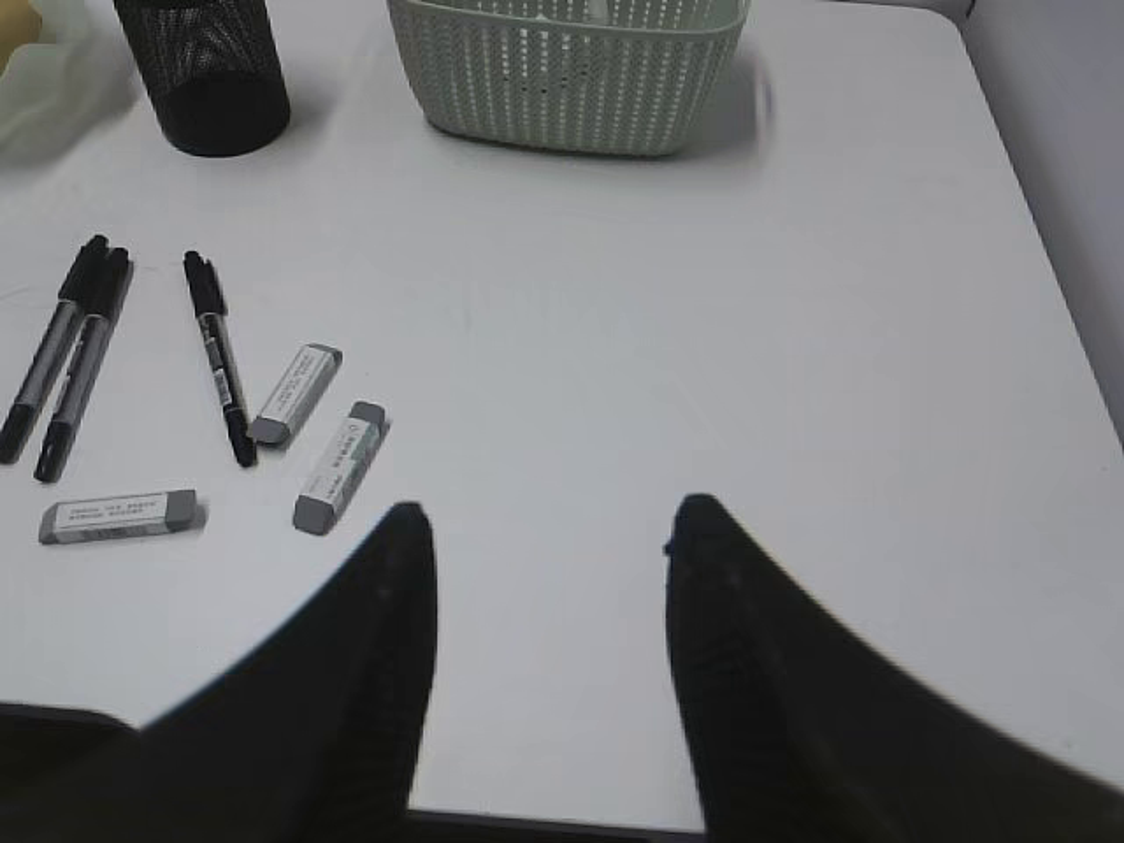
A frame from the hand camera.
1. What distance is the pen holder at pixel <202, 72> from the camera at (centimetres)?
~46.3 centimetres.
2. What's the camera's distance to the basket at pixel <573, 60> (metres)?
~0.451 metres.
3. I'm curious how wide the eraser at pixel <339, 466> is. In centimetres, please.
~2.0 centimetres.
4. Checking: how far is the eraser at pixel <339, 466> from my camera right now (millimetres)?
~364 millimetres.
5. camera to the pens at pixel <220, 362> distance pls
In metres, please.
~0.398 metres.
